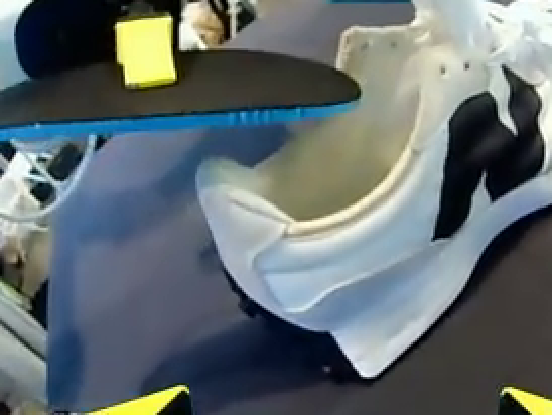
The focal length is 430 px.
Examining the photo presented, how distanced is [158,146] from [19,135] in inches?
20.64

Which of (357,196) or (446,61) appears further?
(357,196)

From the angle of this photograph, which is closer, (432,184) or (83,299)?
(432,184)

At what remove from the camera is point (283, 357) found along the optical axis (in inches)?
9.51

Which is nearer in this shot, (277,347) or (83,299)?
(277,347)

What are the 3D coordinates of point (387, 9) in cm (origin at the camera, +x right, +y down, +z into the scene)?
(14.8, -28.5, 54.1)

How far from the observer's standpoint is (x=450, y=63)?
0.525 ft

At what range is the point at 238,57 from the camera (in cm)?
20.4

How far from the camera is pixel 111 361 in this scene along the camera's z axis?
339mm

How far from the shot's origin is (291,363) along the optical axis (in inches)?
9.27

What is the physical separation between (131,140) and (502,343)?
2.424 ft

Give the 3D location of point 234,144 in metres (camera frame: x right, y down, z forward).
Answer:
(-0.048, -0.073, 0.485)

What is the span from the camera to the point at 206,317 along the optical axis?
0.305m

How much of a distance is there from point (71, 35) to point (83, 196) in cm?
54.8

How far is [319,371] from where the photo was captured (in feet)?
0.725

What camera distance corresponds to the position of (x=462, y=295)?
0.664 ft

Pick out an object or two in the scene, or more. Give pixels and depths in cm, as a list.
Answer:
- shoe (430, 160): 16.1 cm
- insole (148, 103): 14.8 cm

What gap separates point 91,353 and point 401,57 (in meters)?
0.364
